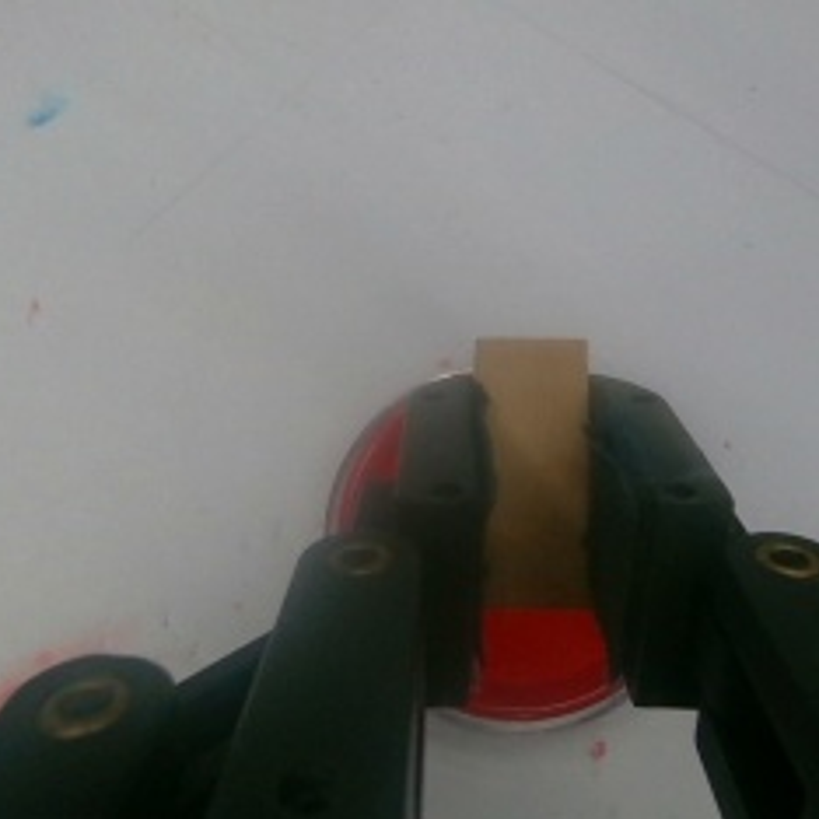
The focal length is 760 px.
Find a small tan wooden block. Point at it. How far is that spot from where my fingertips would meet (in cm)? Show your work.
Where the fingertips would meet: pixel (527, 478), depth ≈ 11.2 cm
Small tan wooden block: pixel (526, 369), depth ≈ 10.5 cm
Forward = object depth - fingertip depth = 10.5 - 11.2 = -0.7 cm
Right of the fingertips ≈ -0.1 cm
Down from the fingertips ≈ -1.6 cm
Straight-line distance = sqrt(forward^2 + right^2 + down^2) = sqrt((-0.7)^2 + (-0.1)^2 + (-1.6)^2) = 1.7 cm
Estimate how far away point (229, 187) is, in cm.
20.1
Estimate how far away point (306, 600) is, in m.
0.069
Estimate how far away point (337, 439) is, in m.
0.180
